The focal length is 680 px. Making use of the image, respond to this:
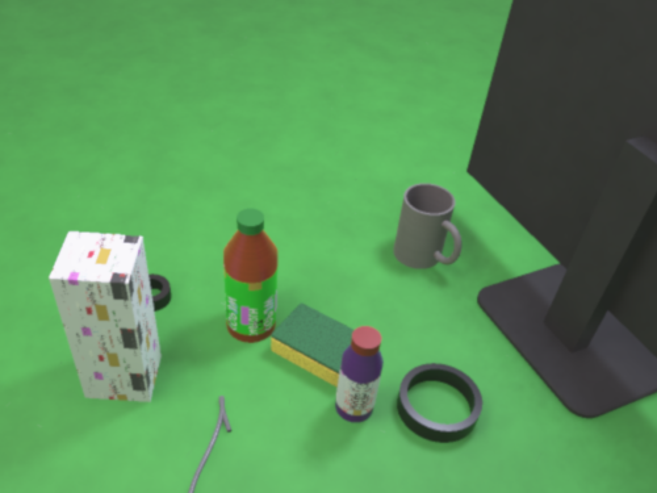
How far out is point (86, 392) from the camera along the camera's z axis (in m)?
0.742

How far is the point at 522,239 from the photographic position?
1.016 m

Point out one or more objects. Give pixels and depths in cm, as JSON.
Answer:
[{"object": "box", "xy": [108, 314], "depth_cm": 65.5}, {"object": "sponge", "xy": [313, 342], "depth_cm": 79.8}]

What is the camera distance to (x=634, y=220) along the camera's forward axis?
0.715m

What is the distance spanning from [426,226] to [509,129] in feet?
0.525

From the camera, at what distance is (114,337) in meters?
0.677

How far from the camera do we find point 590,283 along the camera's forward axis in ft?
2.592

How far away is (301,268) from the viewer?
0.935 meters

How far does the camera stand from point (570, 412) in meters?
0.789

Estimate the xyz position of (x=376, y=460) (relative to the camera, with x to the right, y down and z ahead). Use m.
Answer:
(0.051, 0.230, 0.722)

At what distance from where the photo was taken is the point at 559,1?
2.545 ft

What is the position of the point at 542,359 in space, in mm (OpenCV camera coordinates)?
(258, 138, 835)
